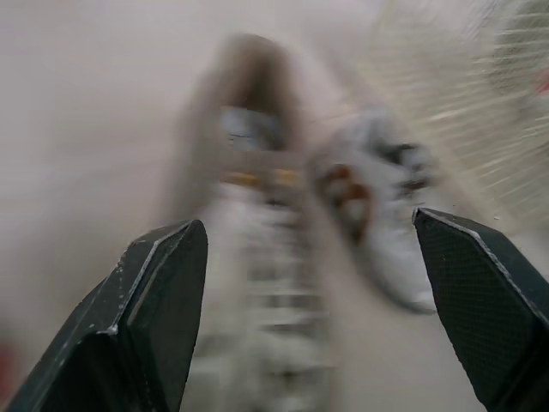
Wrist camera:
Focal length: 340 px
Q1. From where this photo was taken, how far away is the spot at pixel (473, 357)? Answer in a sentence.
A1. That's 0.072 meters.

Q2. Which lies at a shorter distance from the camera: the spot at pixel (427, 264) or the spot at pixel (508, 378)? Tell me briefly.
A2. The spot at pixel (508, 378), I think.

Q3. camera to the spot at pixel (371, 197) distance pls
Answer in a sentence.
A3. That's 0.259 meters.

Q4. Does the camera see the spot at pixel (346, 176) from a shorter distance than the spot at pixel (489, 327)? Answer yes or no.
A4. no

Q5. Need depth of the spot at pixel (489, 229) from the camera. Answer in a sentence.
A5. It's about 0.075 meters away.

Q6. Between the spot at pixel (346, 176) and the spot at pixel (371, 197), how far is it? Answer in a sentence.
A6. It's about 0.025 meters.

